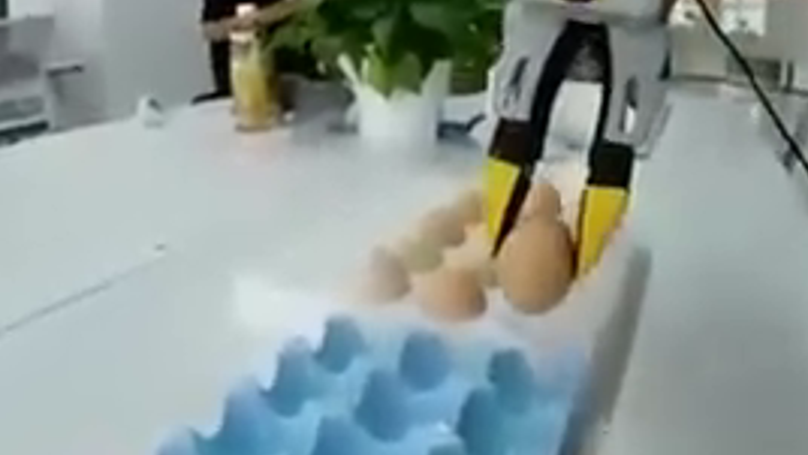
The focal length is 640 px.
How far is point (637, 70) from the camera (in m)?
0.28
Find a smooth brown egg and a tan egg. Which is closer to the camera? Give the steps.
Smooth brown egg: at (384, 278), depth ≈ 38.5 cm
Tan egg: at (538, 257), depth ≈ 29.6 cm
Depths: 29.6 < 38.5
Closer to the camera: tan egg
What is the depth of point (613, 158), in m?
0.29
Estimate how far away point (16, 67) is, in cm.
256.2
